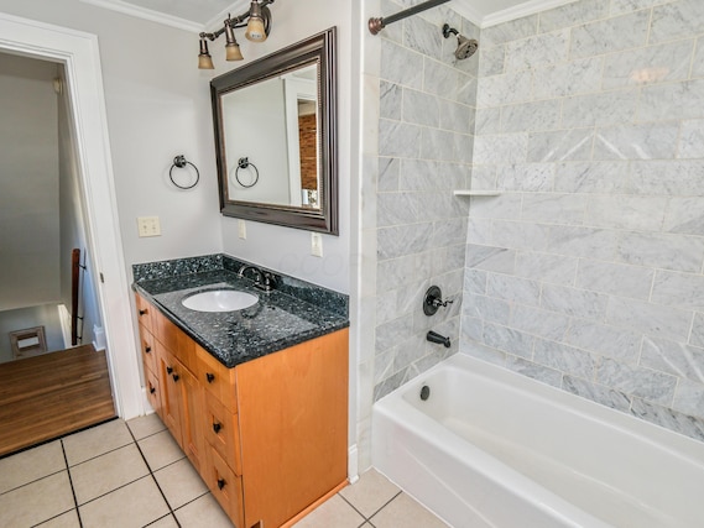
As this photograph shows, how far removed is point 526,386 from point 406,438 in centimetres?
74

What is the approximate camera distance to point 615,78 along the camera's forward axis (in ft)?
4.97

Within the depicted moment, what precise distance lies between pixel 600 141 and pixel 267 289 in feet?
5.62

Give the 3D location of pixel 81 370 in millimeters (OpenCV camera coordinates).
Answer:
(-1964, 773, 2687)

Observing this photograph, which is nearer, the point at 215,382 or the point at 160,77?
the point at 215,382

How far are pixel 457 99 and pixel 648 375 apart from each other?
154 cm

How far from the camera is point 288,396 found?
4.68 feet

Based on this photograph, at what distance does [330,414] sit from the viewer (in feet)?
5.27

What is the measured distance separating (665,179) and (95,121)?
2586 millimetres

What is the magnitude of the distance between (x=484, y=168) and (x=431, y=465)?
1505mm

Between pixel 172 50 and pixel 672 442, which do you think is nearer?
pixel 672 442

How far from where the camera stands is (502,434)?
76.4 inches

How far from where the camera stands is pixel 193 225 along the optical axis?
2284mm

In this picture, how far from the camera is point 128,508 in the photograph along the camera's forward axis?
1.58 m

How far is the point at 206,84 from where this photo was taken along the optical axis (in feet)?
7.11

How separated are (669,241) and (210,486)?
2152 mm

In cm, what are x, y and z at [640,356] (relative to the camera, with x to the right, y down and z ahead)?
(127, 41, 160)

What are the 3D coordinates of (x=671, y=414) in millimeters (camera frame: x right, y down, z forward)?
(1369, 647, 1555)

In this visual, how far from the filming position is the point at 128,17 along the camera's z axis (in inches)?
73.6

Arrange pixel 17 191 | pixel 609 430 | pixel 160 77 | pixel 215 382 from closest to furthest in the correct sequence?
pixel 215 382
pixel 609 430
pixel 160 77
pixel 17 191

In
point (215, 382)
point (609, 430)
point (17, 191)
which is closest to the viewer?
point (215, 382)

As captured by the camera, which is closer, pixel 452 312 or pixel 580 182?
pixel 580 182

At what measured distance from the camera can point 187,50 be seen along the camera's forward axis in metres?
2.08
